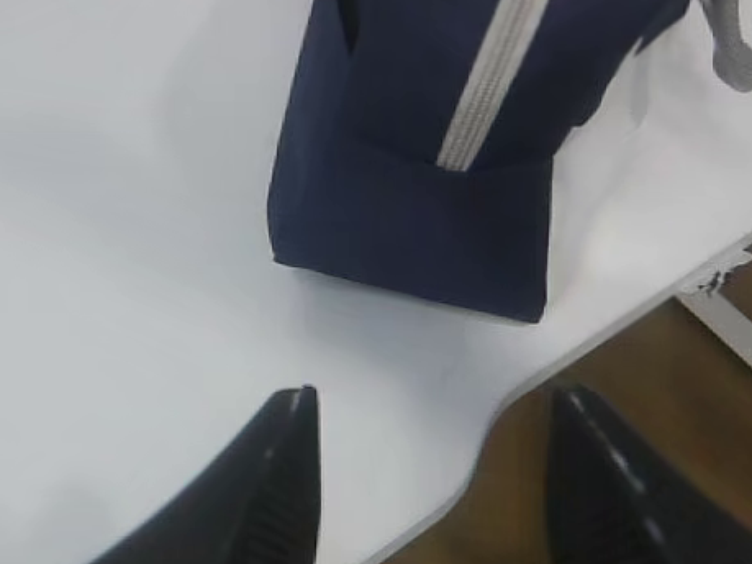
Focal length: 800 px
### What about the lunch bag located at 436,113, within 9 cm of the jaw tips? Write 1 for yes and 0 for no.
0

